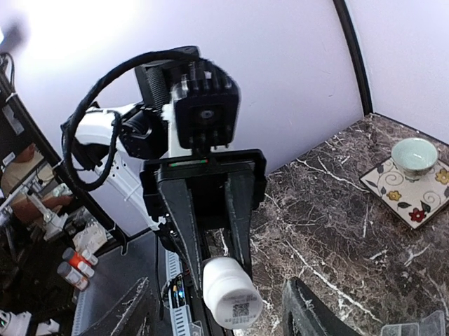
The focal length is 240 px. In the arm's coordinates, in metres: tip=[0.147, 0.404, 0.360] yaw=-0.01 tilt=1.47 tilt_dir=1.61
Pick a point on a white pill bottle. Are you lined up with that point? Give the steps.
White pill bottle: pixel (233, 300)
Spot straight below the gripper: (233, 303)
Error right in the picture ≈ 0.000 m
Error up in the picture ≈ 0.002 m
Picture right, in the arm's axes = (cos(yaw), sin(yaw)) = (cos(-0.01), sin(-0.01)) = (1.000, -0.010)
Picture up, in the arm's axes = (-sin(yaw), cos(yaw)) = (0.010, 1.000)
Move = error right · picture right + error up · picture up = 0.000 · (1.000, -0.010) + 0.002 · (0.010, 1.000) = (0.000, 0.002) m
Target = tip + move = (0.147, 0.404) + (0.000, 0.002) = (0.147, 0.406) m
Distance to move = √(0.000² + 0.002²) = 0.002 m
Lined up (within 0.02 m)? 0.002 < 0.02, so yes
